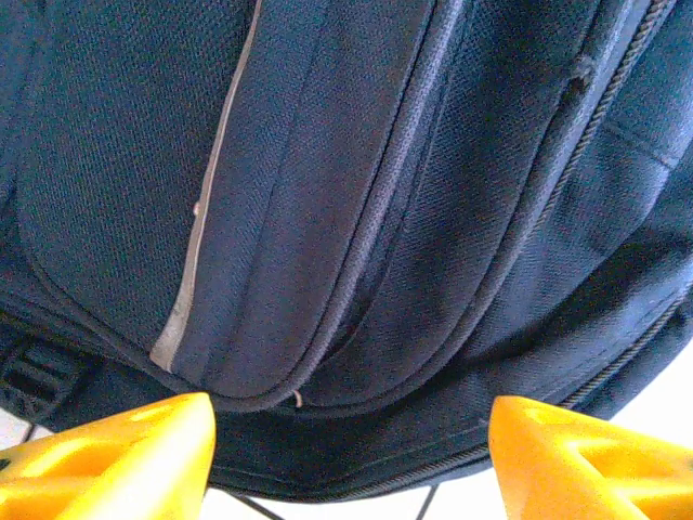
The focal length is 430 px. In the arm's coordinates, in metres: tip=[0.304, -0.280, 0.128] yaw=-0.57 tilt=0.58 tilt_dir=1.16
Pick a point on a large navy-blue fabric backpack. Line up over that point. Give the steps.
Large navy-blue fabric backpack: pixel (357, 221)
Where the gripper would land: (364, 382)
Gap right in the picture ≈ 0.000 m
Gap up in the picture ≈ 0.048 m
Picture right, in the arm's axes = (cos(yaw), sin(yaw)) = (cos(-0.57), sin(-0.57)) = (0.842, -0.540)
Picture up, in the arm's axes = (-sin(yaw), cos(yaw)) = (0.540, 0.842)
Move = gap right × picture right + gap up × picture up = 0.000 × (0.842, -0.540) + 0.048 × (0.540, 0.842) = (0.026, 0.040) m
Goal = tip + move = (0.304, -0.280) + (0.026, 0.040) = (0.330, -0.240) m
Distance to move = √(0.026² + 0.040²) = 0.048 m
Lined up to begin with (within 0.02 m)? 0.048 ≥ 0.02, so no
